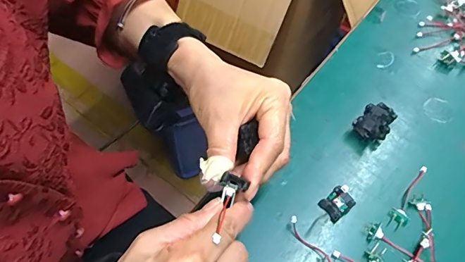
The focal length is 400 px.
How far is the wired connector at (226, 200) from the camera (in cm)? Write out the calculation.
Edge pixels: (230, 186), (216, 244)
Actual size ≈ 3.8 cm
Size in the image = √((230 - 216)² + (244 - 186)²) = 60 px
Distance from the camera = focal length × actual size / size in the image = 400 × 3.8 / 60 = 25.3 cm
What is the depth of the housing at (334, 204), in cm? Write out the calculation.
Edge pixels: (321, 208), (347, 186)
Actual size ≈ 2.9 cm
Size in the image = √((347 - 321)² + (208 - 186)²) = 34 px
Distance from the camera = focal length × actual size / size in the image = 400 × 2.9 / 34 = 34.1 cm
